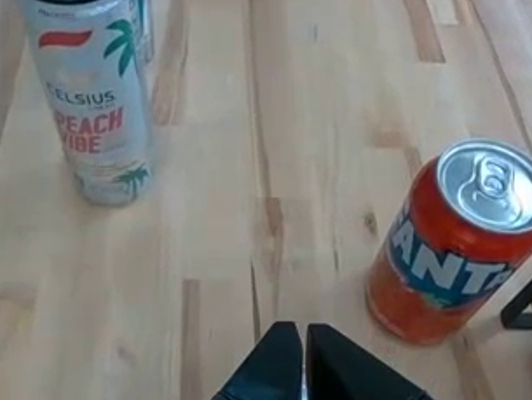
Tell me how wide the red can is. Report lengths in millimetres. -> Roughly 60 millimetres.
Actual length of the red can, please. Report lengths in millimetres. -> Roughly 122 millimetres.
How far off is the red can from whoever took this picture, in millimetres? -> Roughly 248 millimetres.
